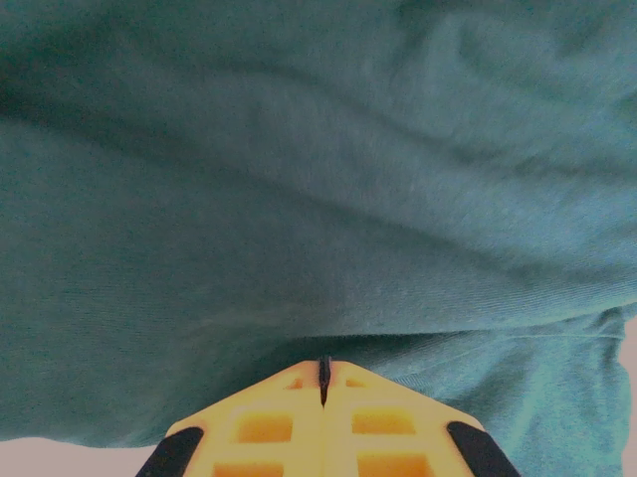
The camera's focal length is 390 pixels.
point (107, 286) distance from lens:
11 cm.
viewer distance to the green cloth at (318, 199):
12 cm.
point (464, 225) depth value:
13 cm.
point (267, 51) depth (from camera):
11 cm.
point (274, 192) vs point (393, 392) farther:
Point (274, 192).
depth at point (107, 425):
11 cm.
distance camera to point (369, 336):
12 cm.
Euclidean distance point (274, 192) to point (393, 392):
7 cm.
